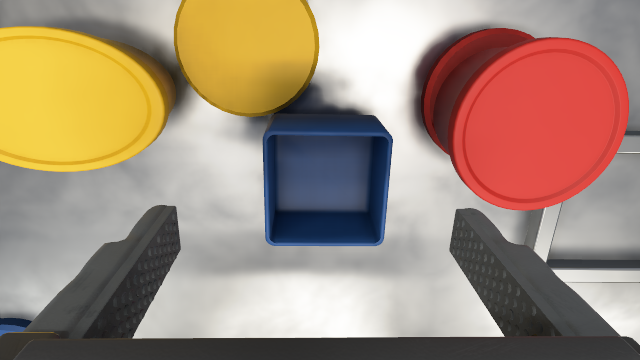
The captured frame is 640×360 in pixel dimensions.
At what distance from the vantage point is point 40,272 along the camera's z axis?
0.31 m

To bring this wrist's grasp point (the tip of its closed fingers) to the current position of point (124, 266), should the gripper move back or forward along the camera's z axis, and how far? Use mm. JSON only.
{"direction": "back", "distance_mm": 46}

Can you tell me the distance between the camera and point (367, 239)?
257mm

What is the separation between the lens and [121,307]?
10.9cm

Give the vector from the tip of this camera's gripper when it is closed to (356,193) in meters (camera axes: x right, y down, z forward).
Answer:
(0.027, -0.010, 0.127)

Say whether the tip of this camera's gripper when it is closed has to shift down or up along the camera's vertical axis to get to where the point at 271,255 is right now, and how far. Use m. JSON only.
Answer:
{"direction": "down", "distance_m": 0.039}

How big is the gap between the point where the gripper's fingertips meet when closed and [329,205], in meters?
0.13

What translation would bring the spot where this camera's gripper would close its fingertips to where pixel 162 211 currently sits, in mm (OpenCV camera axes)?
(-58, -8, -12)

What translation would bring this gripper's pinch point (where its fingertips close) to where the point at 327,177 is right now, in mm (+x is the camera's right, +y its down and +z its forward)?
(6, -22, 121)

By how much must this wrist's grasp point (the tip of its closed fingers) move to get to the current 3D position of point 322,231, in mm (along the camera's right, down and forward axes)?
(3, 14, 103)

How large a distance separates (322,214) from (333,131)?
0.269 feet

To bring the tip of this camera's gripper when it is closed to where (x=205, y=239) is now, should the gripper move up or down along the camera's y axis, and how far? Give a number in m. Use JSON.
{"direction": "down", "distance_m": 0.026}

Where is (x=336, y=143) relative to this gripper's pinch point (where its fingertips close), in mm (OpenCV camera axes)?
(12, -45, 113)

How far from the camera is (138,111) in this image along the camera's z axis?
0.21m

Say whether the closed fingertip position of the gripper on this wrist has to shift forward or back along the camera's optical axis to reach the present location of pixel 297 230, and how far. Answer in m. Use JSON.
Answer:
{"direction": "forward", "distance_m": 0.103}

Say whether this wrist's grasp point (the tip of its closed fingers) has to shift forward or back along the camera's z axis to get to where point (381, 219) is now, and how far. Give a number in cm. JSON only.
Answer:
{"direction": "forward", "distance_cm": 8.5}

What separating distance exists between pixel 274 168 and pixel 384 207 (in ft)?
0.27

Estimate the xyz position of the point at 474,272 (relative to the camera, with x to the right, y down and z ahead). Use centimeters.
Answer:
(5.5, 3.3, 14.3)

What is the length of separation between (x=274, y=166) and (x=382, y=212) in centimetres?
8.2

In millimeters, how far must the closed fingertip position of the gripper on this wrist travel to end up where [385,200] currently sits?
90
